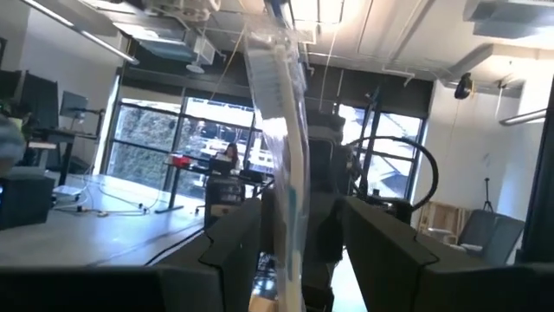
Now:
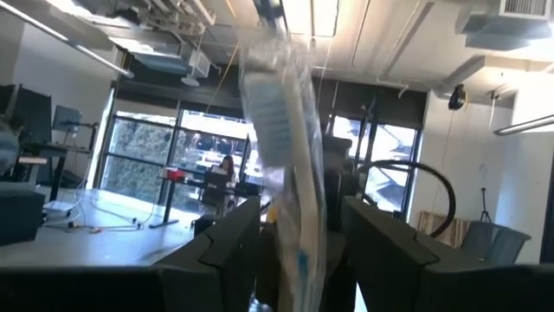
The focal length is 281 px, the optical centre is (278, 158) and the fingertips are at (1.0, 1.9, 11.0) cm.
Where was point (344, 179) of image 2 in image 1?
[335, 151]
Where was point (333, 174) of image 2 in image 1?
[324, 144]
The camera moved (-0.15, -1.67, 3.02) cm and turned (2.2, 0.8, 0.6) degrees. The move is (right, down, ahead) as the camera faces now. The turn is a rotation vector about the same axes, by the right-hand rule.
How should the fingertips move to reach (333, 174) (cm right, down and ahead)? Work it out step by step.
In image 1: (324, 144)
Lens distortion: small
With the camera's turn undone = (324, 144) rotated by (-2.2, -0.8, -0.6) degrees = (320, 154)
Disparity in y = 154 - 174 = -20 px
Pixels from centre = 154 - 158 = -4 px
Depth = (focal length · move down - pixels from centre · move ahead) / disparity = (281 · (-1.67) - (-4) · 3.02) / (-20) = (-469.27 - (-12.08)) / (-20) = -457.19 / (-20) = 22.9 cm
Right of the camera = (x - centre x) · depth / focal length = (333 - 278) · 22.9 / 281 = 4.5 cm
Down from the camera = (y - centre y) · depth / focal length = (174 - 158) · 22.9 / 281 = 1.3 cm
Offset = (right, down, depth) - fingertips = (4.5, 1.3, 22.9) - (1.0, 1.9, 11.0) = (3.5, -0.6, 11.9) cm
Between the fingers? no
